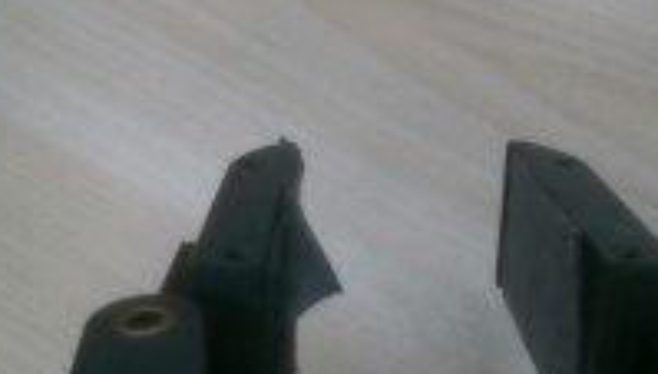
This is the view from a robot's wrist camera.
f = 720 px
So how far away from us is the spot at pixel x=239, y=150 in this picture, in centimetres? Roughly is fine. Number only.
15
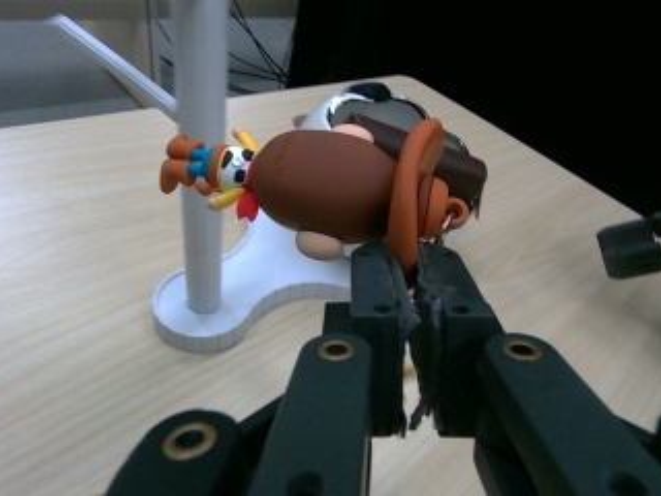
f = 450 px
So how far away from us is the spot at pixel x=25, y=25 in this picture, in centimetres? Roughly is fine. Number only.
208
